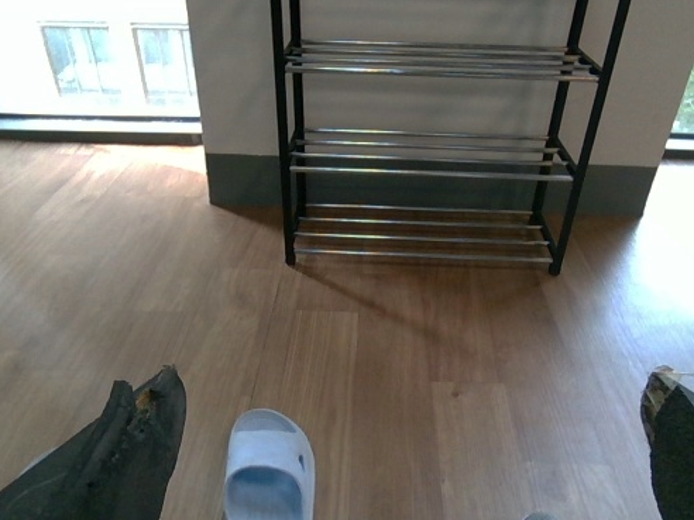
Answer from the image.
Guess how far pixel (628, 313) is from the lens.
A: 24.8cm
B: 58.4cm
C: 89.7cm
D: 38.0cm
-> C
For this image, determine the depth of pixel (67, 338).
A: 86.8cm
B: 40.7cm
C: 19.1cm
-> A
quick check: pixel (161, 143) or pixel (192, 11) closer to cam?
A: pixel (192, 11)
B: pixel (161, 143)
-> A
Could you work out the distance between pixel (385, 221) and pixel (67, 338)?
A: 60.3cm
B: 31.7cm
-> A
